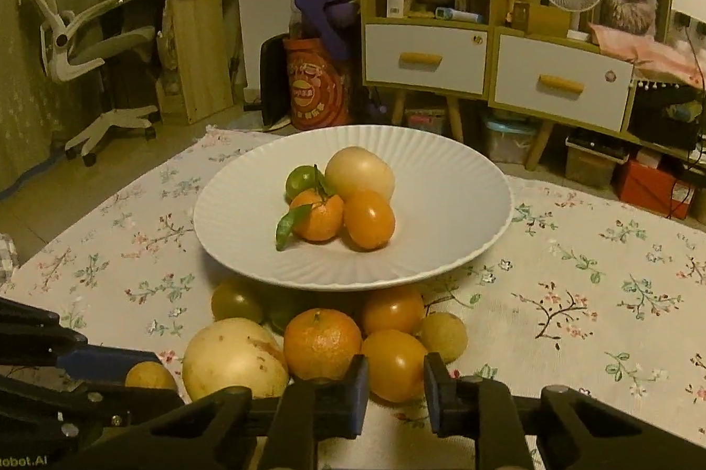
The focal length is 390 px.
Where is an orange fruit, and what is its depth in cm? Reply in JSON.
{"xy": [395, 364], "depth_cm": 16.4}
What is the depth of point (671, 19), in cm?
77.4
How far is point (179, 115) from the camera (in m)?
1.524
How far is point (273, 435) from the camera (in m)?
0.070
